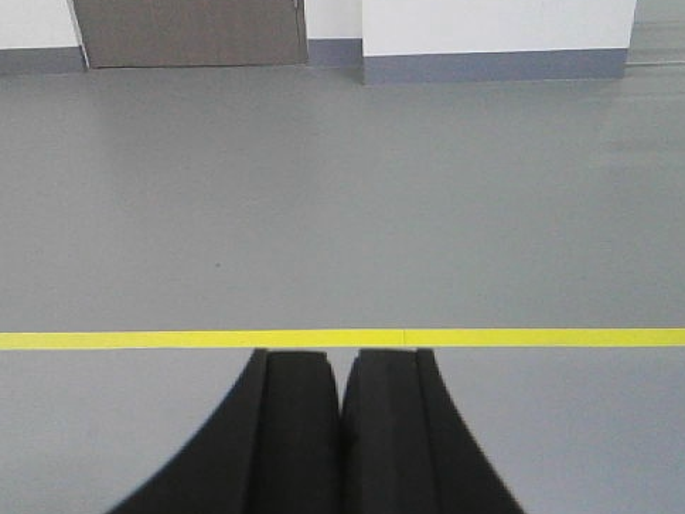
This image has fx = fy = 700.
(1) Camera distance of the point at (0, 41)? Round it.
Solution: 2.8 metres
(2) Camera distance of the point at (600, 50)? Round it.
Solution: 2.5 metres
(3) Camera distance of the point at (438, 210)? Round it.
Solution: 1.8 metres
